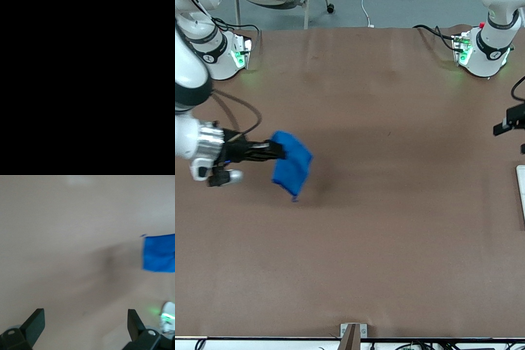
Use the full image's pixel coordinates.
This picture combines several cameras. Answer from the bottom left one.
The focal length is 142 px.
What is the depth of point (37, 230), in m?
0.542
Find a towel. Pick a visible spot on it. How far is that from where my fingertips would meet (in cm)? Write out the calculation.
Where the fingertips would meet: pixel (85, 317), depth ≈ 16.4 cm
Towel: pixel (162, 253), depth ≈ 53.7 cm
Ahead = object depth - fingertip depth = 53.7 - 16.4 = 37.3 cm
Right of the fingertips ≈ 26.8 cm
Down from the fingertips ≈ -10.2 cm
Straight-line distance = sqrt(ahead^2 + right^2 + down^2) = sqrt(37.3^2 + 26.8^2 + (-10.2)^2) = 47.0 cm
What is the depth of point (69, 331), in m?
0.631
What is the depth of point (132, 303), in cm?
86.3
